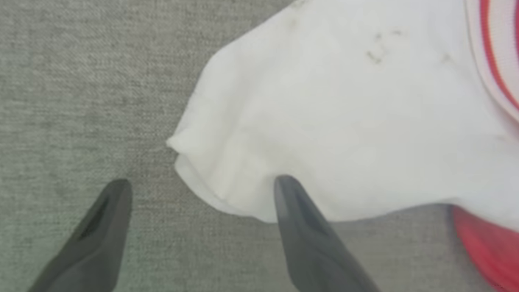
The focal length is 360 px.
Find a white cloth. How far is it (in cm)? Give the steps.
Position in the image: (341, 101)
Edge pixels: (206, 201), (479, 78)
Span in the image = sqrt((479 - 206)^2 + (201 - 78)^2) = 299 px
True span: about 9.9 cm
Distance from the camera = focal length * true span / span in the image = 360 * 9.9 / 299 = 11.9 cm
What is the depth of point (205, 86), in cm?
11.4
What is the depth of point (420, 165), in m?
0.12
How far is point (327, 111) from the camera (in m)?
0.12
